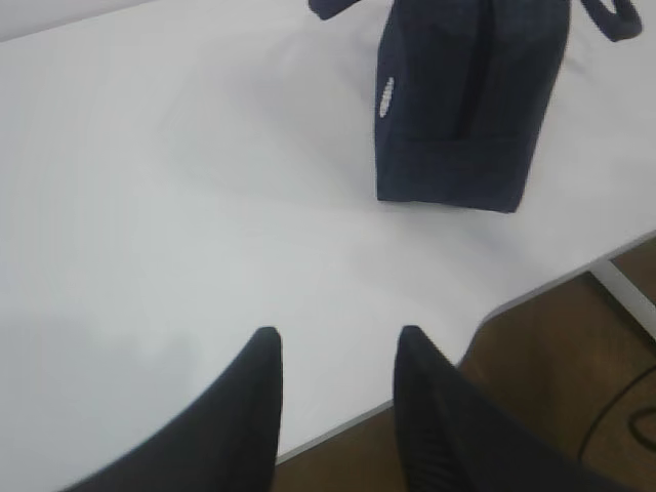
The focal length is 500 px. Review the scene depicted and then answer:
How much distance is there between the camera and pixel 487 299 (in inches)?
16.55

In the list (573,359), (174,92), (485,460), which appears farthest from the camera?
(573,359)

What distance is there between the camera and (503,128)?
15.36 inches

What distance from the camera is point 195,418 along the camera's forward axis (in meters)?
0.08

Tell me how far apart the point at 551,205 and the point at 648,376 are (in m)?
0.86

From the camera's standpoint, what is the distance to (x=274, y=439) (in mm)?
106

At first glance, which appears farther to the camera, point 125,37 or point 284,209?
point 125,37

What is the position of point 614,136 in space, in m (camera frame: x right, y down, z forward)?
(0.289, -0.094, 0.514)

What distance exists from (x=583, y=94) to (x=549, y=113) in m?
0.05

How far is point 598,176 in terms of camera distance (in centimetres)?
48.7

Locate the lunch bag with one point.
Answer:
[466, 103]

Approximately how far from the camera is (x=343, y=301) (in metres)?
0.43

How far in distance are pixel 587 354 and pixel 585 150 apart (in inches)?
30.99

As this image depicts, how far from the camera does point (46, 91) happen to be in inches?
24.18

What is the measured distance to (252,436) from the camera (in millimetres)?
83

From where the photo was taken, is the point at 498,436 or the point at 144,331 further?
the point at 144,331

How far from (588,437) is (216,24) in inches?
40.57

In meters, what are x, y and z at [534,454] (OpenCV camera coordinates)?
(0.028, 0.031, 0.070)
